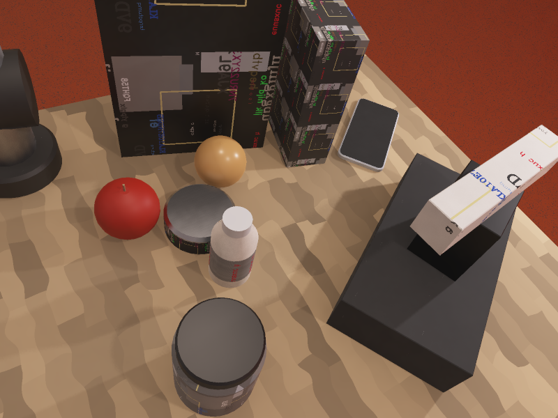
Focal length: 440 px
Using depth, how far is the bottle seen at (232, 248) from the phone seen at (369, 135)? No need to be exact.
Just about 342 mm.
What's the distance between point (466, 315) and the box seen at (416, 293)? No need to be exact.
Straight line: 55 mm.
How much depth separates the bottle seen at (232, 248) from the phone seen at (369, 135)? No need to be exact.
The phone seen at (369, 135) sits 242 mm further back.
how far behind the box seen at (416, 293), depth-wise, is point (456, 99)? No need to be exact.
1933 mm behind.
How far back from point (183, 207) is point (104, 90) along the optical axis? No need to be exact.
By about 1483 mm.
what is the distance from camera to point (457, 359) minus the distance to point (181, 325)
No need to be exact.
Just about 65 mm.
